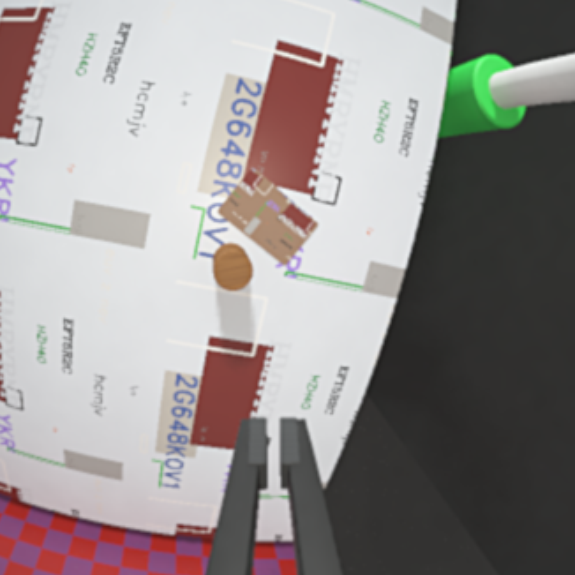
Query: Tell me how far the end effector's fingertips are from the cylinder.
Result: 18.8cm.
Query: Distance from the jaw tips to the card along the approach axis?
Result: 24.4cm.
Query: Give the along-axis distance from the fingertip plane to the point at <11, 318>.
Result: 18.2cm.
Query: Quick sanity check: is the point at <71, 277> closer than 18cm to the end effector tips? Yes or no?
Result: No.
Query: State the lateral offset of the card with respect to the gripper tips.
Result: 0.3cm to the left.
